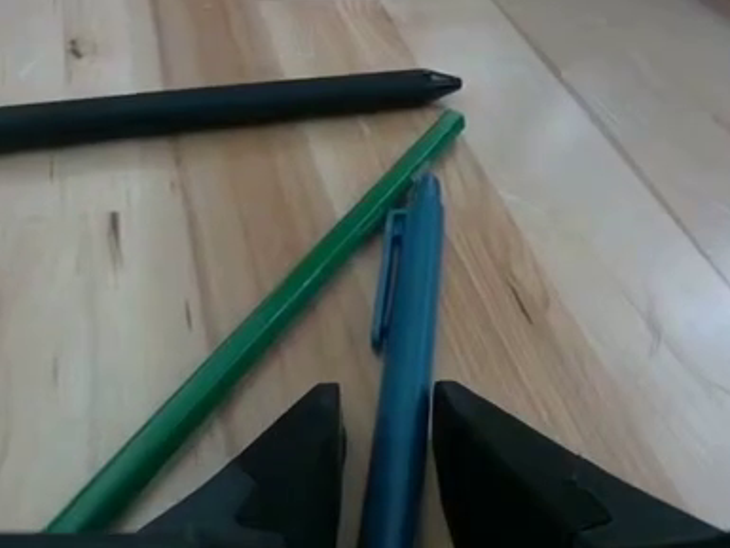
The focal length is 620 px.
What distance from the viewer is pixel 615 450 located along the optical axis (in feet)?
0.359

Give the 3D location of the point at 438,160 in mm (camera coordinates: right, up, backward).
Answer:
(17, 27, -151)

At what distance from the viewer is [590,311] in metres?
0.129

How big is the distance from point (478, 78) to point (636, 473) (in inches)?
4.49

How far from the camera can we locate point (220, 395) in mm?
100

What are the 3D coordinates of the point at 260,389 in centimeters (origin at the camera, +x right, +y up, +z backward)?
(-1.8, -2.0, -10.4)

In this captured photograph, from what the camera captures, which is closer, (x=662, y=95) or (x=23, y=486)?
(x=23, y=486)

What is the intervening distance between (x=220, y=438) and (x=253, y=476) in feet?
0.101

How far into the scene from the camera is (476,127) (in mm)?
162

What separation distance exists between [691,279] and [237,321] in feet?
0.329

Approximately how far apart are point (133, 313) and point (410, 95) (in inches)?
3.57

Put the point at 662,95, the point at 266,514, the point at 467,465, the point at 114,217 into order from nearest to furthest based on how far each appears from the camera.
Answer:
the point at 266,514 < the point at 467,465 < the point at 114,217 < the point at 662,95

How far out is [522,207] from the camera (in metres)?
0.146

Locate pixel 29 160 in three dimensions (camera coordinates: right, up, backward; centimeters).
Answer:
(-7.2, 2.4, -12.7)

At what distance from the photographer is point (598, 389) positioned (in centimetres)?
11.7

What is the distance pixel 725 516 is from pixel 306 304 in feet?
0.267

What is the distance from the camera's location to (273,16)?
0.586 ft

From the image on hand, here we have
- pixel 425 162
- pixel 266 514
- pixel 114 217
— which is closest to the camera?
pixel 266 514

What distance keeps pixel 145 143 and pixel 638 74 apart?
0.481 ft

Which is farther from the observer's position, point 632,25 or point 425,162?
point 632,25

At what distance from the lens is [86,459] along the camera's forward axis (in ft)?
0.297

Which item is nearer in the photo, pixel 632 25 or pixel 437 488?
pixel 437 488

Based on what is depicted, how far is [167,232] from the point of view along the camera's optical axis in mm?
122
